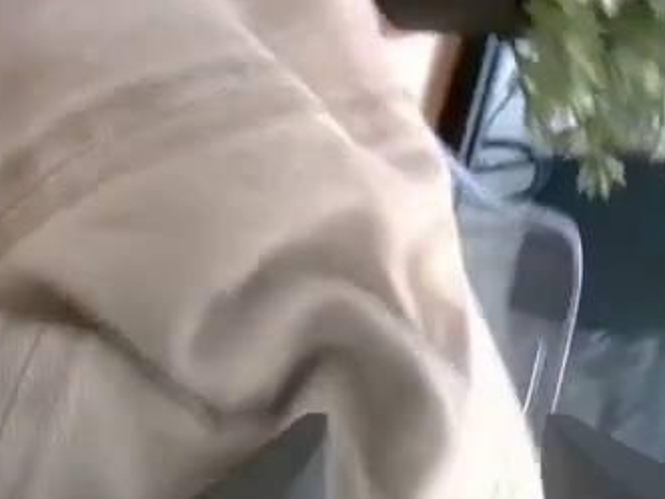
For the fingers to point straight at the hat at (185, 267), how much horizontal and vertical travel is needed? Reply in plain English.
Answer: Go 0.044 metres to the left and 0.028 metres up.
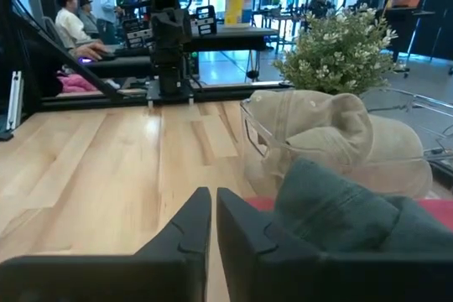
For the fingers to point straight at the green hat at (341, 219), how much horizontal and vertical travel is needed? Reply in plain English.
Answer: Go 0.084 metres to the right and 0.043 metres down.
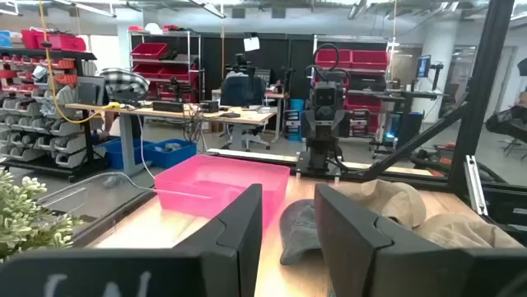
For the fingers to point straight at the green cap at (300, 231), how much horizontal and vertical travel is needed? Reply in plain English.
Answer: Go 0.048 metres to the right and 0.223 metres down.
